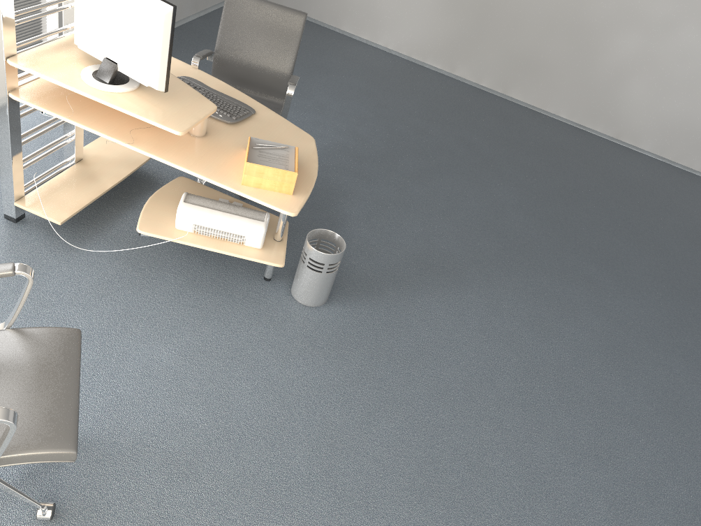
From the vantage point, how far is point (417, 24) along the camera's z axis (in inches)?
256

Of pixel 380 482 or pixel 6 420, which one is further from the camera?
pixel 380 482

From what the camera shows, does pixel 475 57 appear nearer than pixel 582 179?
No

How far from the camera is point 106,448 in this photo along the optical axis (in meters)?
2.38

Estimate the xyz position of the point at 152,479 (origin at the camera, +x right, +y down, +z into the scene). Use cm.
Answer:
(-75, 82, 233)

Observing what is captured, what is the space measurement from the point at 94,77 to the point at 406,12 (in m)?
4.51

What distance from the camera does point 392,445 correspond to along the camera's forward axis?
2760 millimetres

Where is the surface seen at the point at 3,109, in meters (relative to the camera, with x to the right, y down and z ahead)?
(-1.56, -0.69, 2.78)

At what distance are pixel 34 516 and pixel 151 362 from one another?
78 cm

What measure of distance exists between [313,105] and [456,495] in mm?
3510

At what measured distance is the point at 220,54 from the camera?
3717mm

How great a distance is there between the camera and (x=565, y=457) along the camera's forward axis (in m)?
2.99

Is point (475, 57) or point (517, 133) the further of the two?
point (475, 57)

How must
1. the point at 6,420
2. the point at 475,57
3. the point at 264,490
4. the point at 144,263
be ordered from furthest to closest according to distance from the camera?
the point at 475,57 → the point at 144,263 → the point at 264,490 → the point at 6,420

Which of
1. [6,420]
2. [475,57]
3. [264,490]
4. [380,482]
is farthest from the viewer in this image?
[475,57]

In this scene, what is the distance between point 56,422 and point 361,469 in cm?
128

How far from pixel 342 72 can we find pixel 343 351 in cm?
359

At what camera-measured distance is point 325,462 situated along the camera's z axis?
2595 mm

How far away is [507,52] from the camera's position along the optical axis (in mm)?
6379

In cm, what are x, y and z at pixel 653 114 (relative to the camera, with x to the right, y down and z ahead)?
(307, -150, 629)

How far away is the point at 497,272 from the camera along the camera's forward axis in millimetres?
4043

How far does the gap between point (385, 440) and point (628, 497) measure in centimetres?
120

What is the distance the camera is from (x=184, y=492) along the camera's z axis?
2329 millimetres
